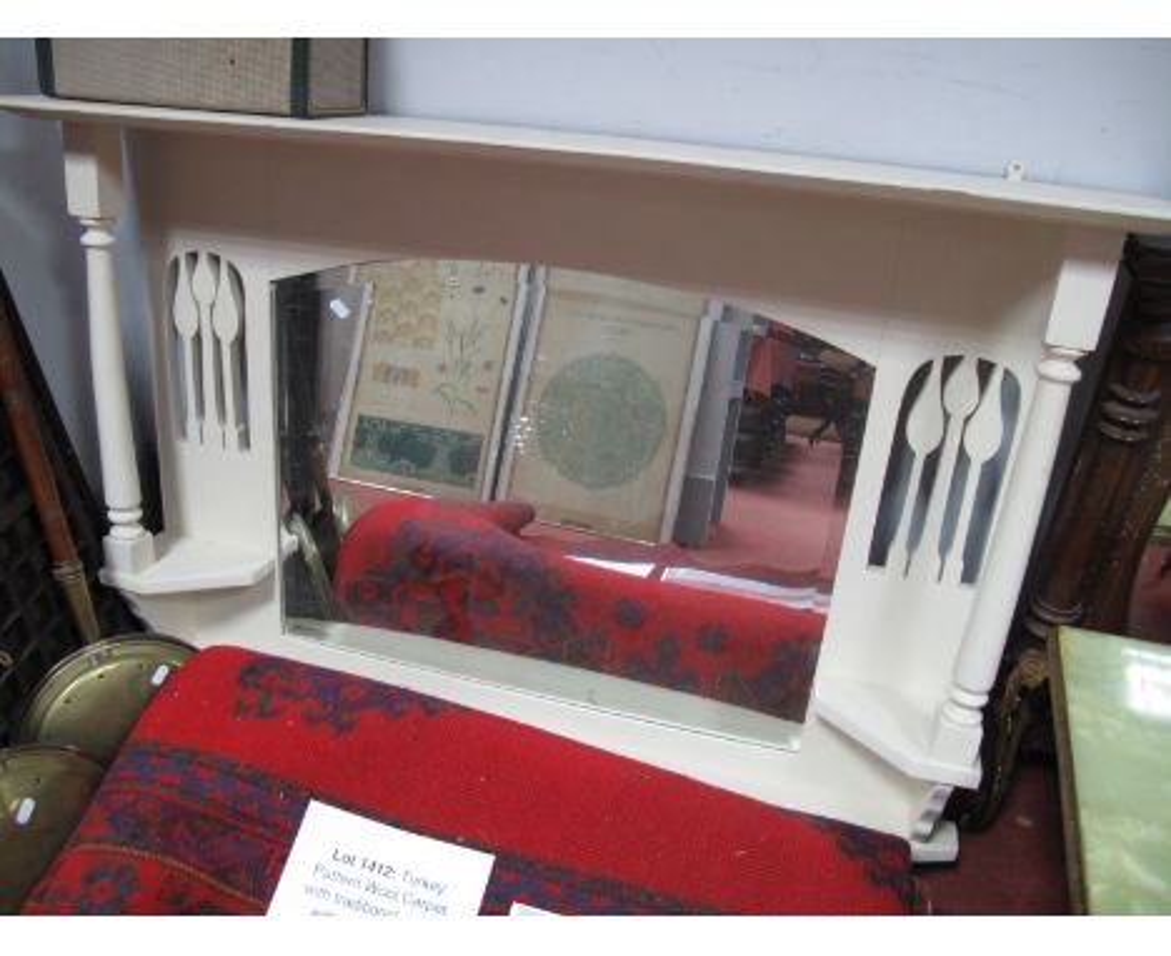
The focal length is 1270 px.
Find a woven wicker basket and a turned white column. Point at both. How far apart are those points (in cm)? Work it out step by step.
Woven wicker basket: at (211, 73), depth: about 142.7 cm
Turned white column: at (1027, 486), depth: about 136.5 cm
Offset across the image: about 100.7 cm
Depth offset = 142.7 - 136.5 = 6.2 cm
Straight-line distance = sqrt(offset across the image^2 + depth offset^2) = sqrt(100.7^2 + 6.2^2) = 100.9 cm
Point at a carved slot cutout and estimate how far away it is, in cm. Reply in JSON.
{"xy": [947, 469], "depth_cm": 149.1}
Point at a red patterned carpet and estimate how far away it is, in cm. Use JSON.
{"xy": [431, 784], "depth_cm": 157.8}
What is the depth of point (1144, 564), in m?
1.554
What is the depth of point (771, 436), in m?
1.554
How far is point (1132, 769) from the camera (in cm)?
130.4
